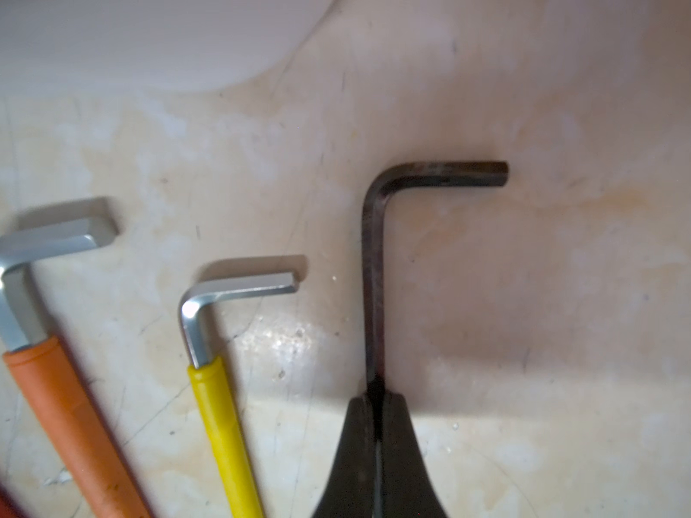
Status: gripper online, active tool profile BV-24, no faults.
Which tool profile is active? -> The active tool profile is BV-24.
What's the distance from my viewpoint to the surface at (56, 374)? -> Approximately 10 centimetres.
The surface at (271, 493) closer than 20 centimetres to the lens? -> Yes.
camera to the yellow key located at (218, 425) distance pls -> Approximately 10 centimetres.
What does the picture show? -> Dark gripper jaws meet at the lower end of a dark L-shaped hex key on a pale surface, with colour-handled hex keys to the left.
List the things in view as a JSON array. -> ["dark hex key", "hex key with yellow handle", "hex key with orange handle", "dark gripper jaws", "white rounded object", "pale scuffed surface"]
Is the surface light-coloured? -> Yes, the surface is a pale beige colour.
